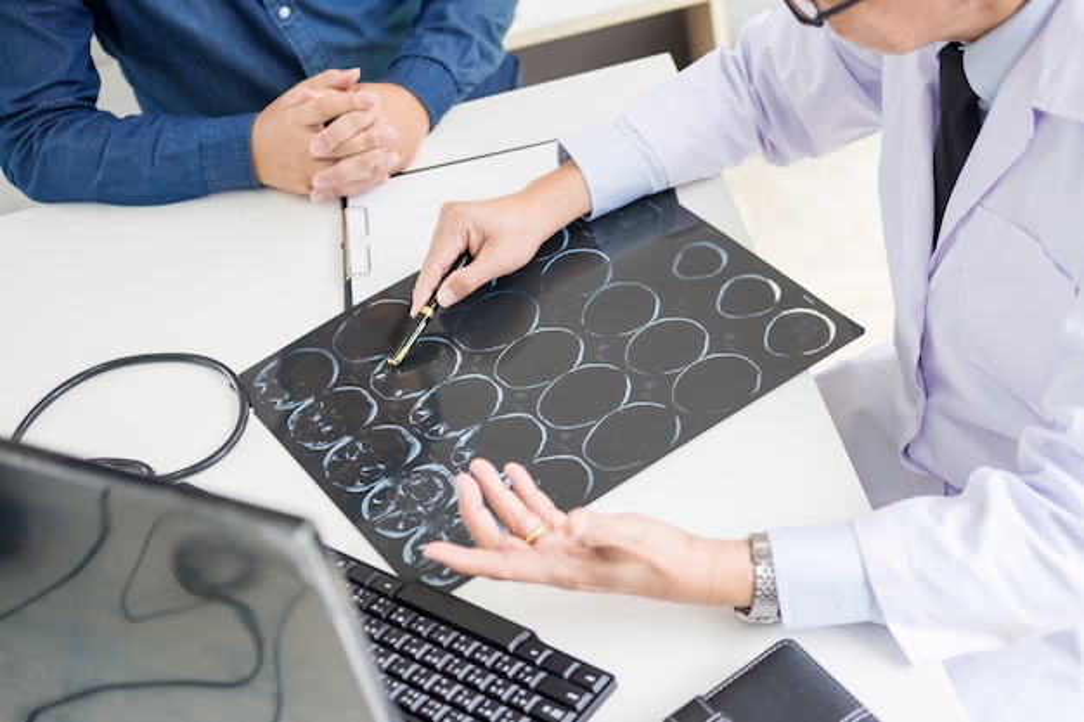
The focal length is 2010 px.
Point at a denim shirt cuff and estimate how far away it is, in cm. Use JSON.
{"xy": [227, 154], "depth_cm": 158.5}
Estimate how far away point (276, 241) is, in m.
1.55
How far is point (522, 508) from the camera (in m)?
1.19
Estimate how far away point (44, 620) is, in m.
0.97
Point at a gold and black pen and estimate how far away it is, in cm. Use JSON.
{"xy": [423, 319], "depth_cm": 140.3}
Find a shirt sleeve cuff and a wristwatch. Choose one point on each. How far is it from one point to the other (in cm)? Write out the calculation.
Shirt sleeve cuff: at (821, 577), depth ≈ 116.9 cm
Wristwatch: at (762, 584), depth ≈ 117.0 cm
Difference across the image ≈ 3.4 cm
Depth difference = 117.0 − 116.9 = 0.1 cm
Distance = √(difference across the image² + depth difference²) = √(3.4² + 0.1²) = 3.4 cm
